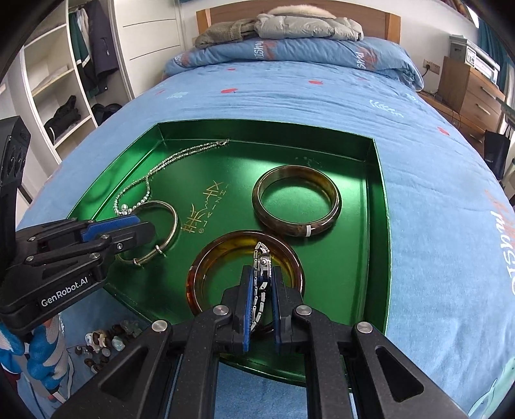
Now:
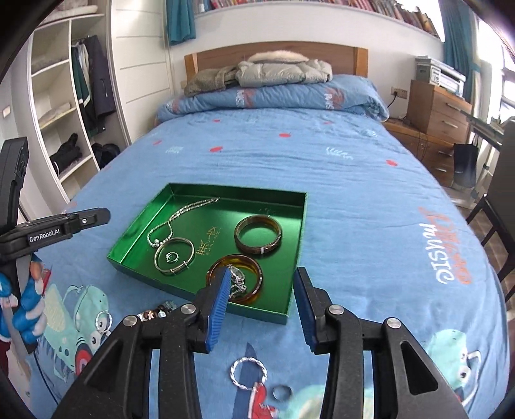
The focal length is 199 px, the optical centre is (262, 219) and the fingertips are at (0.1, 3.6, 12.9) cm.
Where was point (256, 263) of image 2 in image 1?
[291, 251]
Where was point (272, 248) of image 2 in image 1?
[326, 226]
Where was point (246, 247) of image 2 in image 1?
[275, 221]
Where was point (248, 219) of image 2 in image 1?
[279, 170]
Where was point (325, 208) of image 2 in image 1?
[391, 168]
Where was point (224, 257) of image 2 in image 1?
[224, 237]
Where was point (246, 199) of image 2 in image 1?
[272, 142]
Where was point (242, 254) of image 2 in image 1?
[264, 232]
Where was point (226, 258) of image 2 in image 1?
[228, 239]
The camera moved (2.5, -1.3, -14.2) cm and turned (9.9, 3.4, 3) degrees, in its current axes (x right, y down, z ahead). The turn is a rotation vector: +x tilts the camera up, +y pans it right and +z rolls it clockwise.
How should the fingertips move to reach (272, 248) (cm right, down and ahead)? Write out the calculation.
Match in image 1: (326, 226)
Lens distortion: small
With the camera's turn undone = (326, 226) rotated by (-9.9, -3.4, -3) degrees = (315, 257)
Parallax in x = 315 − 272 = 43 px
Pixels from centre = 315 − 262 = 53 px
Depth = (focal length × move right − pixels from centre × move ahead) ÷ parallax = (199 × 2.5 − 53 × (-14.2)) ÷ 43 = (497.5 − (-752.6)) ÷ 43 = 1250.1 ÷ 43 = 29.1 cm
Right of the camera = (x − centre x) × depth ÷ focal length = (272 − 262) × 29.1 ÷ 199 = 1.5 cm
Down from the camera = (y − centre y) × depth ÷ focal length = (248 − 219) × 29.1 ÷ 199 = 4.2 cm
Offset = (right, down, depth) − fingertips = (1.5, 4.2, 29.1) − (0.1, 3.6, 12.9) = (1.4, 0.6, 16.2) cm
Between the fingers? no
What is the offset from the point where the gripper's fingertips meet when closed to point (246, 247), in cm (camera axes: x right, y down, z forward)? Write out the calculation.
Match in image 1: (275, 221)
Lens distortion: small
With the camera's turn undone = (275, 221) rotated by (-9.9, -3.4, -3) degrees = (264, 255)
Parallax in x = 264 − 246 = 18 px
Pixels from centre = 264 − 262 = 2 px
Depth = (focal length × move right − pixels from centre × move ahead) ÷ parallax = (199 × 2.5 − 2 × (-14.2)) ÷ 18 = (497.5 − (-28.4)) ÷ 18 = 525.9 ÷ 18 = 29.2 cm
Right of the camera = (x − centre x) × depth ÷ focal length = (246 − 262) × 29.2 ÷ 199 = -2.3 cm
Down from the camera = (y − centre y) × depth ÷ focal length = (247 − 219) × 29.2 ÷ 199 = 4.1 cm
Offset = (right, down, depth) − fingertips = (-2.3, 4.1, 29.2) − (0.1, 3.6, 12.9) = (-2.4, 0.5, 16.3) cm
Between the fingers? no
